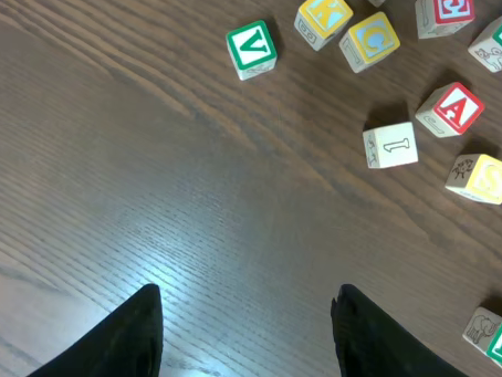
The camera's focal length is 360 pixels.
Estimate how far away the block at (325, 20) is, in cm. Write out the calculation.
True size: about 3.2 cm
Endpoints: (307, 0), (336, 33)
Size in pixels = sqrt((336 - 307)^2 + (33 - 0)^2) = 44 px
Distance from the camera = focal length * true size / size in pixels = 360 * 3.2 / 44 = 26.2 cm
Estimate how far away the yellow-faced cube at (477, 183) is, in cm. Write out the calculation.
True size: about 3.3 cm
Endpoints: (471, 199), (489, 157)
Size in pixels = sqrt((489 - 471)^2 + (199 - 157)^2) = 46 px
Distance from the camera = focal length * true size / size in pixels = 360 * 3.3 / 46 = 25.8 cm
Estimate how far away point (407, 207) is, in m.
0.297
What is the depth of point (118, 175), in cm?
29.9
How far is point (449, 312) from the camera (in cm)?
29.9
